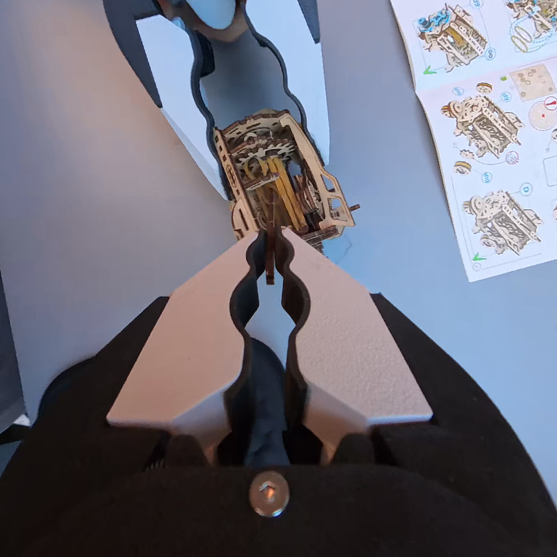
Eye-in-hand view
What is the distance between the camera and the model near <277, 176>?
Roughly 7.2 in from the viewpoint.
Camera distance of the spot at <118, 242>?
The spot at <118, 242> sits about 10.1 in away.
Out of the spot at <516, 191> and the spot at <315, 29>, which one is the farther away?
Probably the spot at <516, 191>.
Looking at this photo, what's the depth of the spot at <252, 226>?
The camera is 7.4 in from the spot at <252, 226>.
